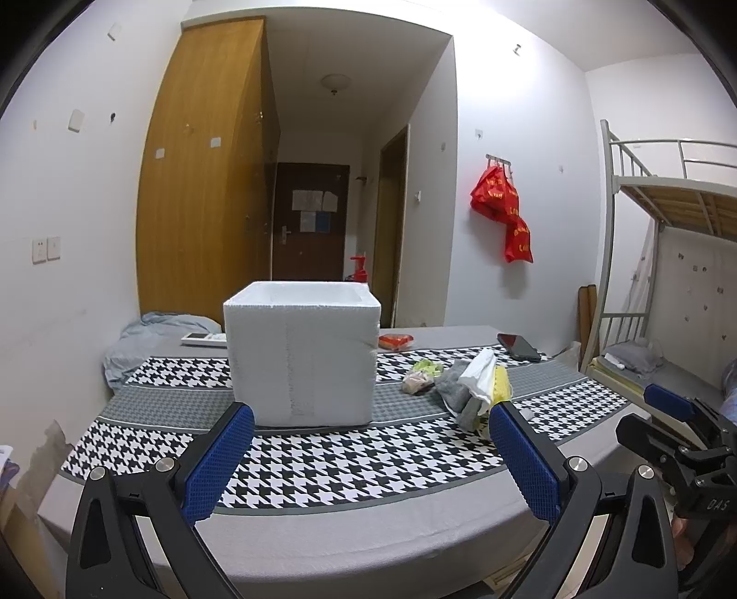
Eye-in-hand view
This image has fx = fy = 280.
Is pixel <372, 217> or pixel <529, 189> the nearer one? pixel <529, 189>
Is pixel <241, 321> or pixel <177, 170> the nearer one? pixel <241, 321>
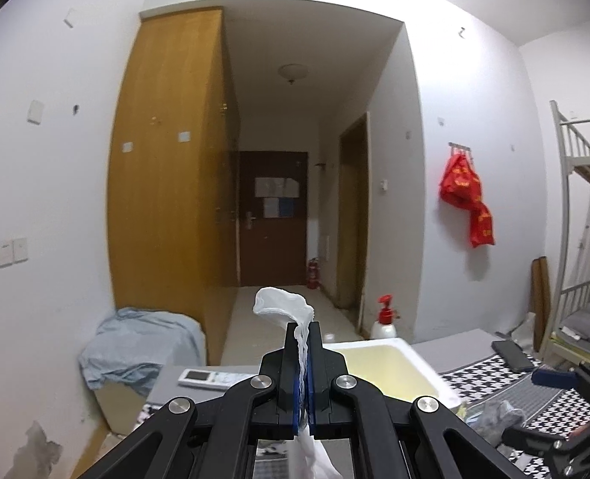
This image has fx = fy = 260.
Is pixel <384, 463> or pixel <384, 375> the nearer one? pixel <384, 463>
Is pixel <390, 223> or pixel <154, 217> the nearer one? pixel <154, 217>
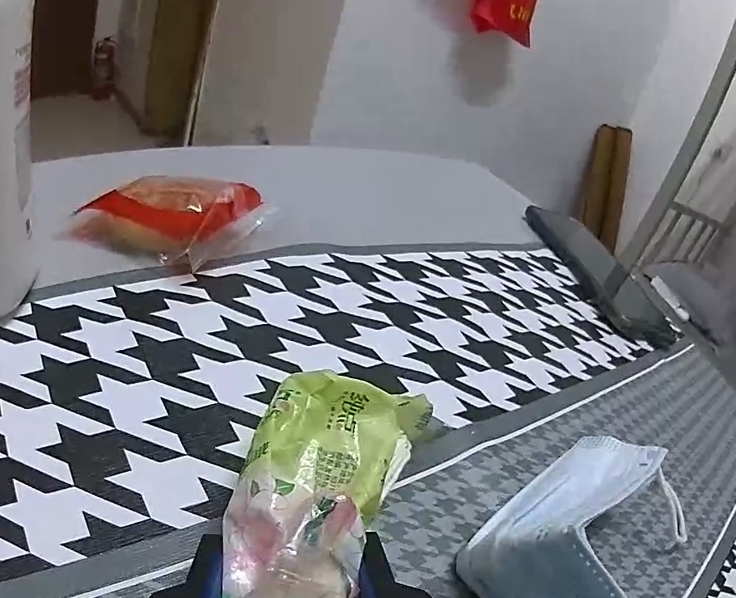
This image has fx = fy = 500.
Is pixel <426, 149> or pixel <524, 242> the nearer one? pixel <524, 242>
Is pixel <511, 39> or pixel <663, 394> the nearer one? pixel <663, 394>
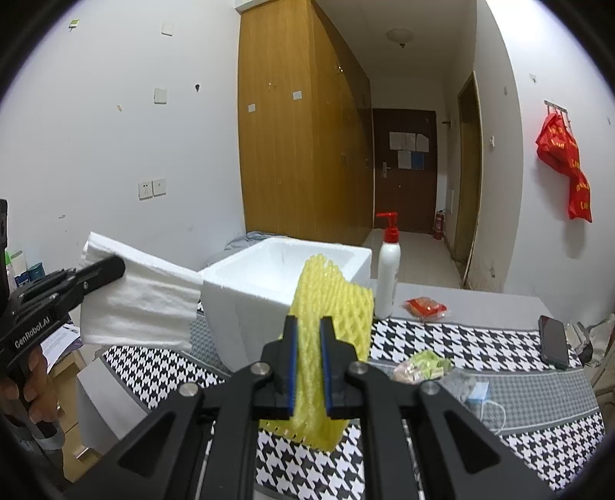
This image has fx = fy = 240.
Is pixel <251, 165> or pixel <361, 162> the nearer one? pixel <251, 165>
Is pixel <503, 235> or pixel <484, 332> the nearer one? pixel <484, 332>
